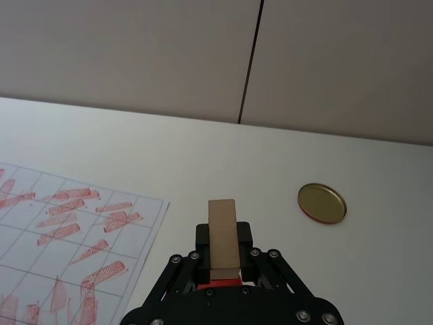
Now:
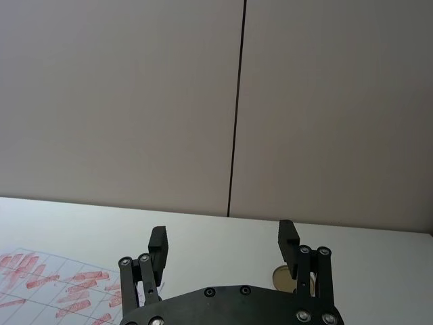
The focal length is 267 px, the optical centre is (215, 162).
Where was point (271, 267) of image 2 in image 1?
[296, 187]
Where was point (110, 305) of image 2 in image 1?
[105, 230]
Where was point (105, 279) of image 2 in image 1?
[95, 199]
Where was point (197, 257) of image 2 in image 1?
[207, 172]
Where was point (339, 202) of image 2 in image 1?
[376, 111]
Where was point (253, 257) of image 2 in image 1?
[273, 173]
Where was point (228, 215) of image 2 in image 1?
[239, 121]
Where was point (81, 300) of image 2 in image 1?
[68, 224]
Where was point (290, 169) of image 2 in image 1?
[328, 65]
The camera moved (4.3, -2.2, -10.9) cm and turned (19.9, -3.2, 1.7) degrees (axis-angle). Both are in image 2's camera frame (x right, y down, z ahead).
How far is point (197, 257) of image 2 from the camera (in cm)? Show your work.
Same point in image 1: (207, 172)
Lens distortion: small
Corrected for the turn = (207, 172) rotated by (-19.9, 3.2, -1.7) degrees = (224, 270)
Disparity in x = 224 - 197 = 27 px
Pixels from centre = 224 - 215 = 9 px
Depth = (focal length * move right - pixels from centre * move ahead) / disparity = (267 * 4.3 - 9 * (-10.9)) / 27 = (1148.1 - (-98.1)) / 27 = 1246.2 / 27 = 46.2 cm
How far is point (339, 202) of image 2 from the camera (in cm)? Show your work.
Same point in image 1: (376, 111)
Lens distortion: small
Corrected for the turn = (376, 111) rotated by (-19.9, 3.2, -1.7) degrees = (395, 199)
Disparity in x = 395 - 339 = 56 px
Pixels from centre = 395 - 215 = 180 px
Depth = (focal length * move right - pixels from centre * move ahead) / disparity = (267 * 4.3 - 180 * (-10.9)) / 56 = (1148.1 - (-1962)) / 56 = 3110.1 / 56 = 55.5 cm
